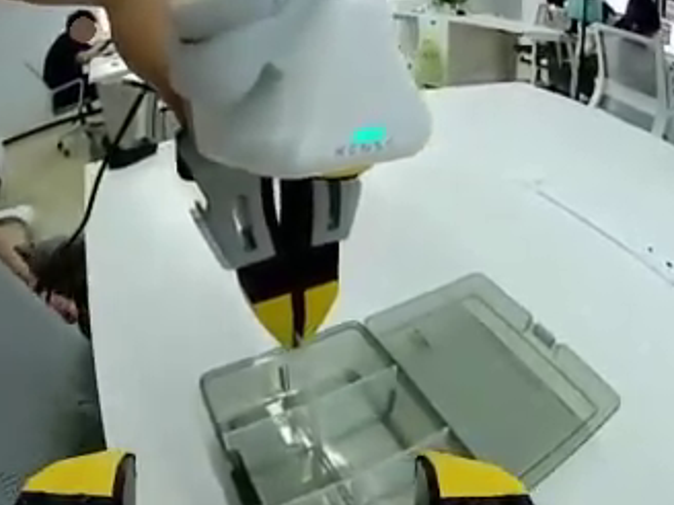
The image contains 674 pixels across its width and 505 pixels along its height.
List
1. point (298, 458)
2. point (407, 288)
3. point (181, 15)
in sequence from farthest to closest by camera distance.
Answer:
point (407, 288) → point (298, 458) → point (181, 15)

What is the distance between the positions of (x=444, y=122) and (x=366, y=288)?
536 millimetres

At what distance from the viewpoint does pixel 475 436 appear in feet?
0.835

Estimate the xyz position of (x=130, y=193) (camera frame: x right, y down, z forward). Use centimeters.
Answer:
(-30.4, -9.0, 58.9)

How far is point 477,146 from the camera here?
2.308 feet

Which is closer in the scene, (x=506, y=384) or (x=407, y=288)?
(x=506, y=384)

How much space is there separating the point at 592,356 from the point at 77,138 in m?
4.055

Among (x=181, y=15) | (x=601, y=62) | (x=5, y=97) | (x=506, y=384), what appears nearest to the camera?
(x=181, y=15)

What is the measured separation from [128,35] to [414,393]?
9.59 inches

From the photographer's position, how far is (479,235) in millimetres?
478

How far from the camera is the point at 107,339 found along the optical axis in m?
0.343

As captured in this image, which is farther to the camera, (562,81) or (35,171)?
(562,81)

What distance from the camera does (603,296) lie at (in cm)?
38.5

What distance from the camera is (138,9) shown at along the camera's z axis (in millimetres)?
142

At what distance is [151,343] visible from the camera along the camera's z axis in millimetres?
340

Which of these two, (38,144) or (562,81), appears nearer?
(38,144)

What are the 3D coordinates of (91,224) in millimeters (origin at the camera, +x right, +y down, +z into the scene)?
(-329, -40, 518)

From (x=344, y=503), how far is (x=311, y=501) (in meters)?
0.038

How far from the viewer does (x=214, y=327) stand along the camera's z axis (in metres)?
0.361

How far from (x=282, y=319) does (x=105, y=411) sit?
17.9 cm

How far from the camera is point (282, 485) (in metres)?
0.241

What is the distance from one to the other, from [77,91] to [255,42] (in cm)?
399.4

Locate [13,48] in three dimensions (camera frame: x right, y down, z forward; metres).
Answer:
(-2.960, -2.028, 2.920)
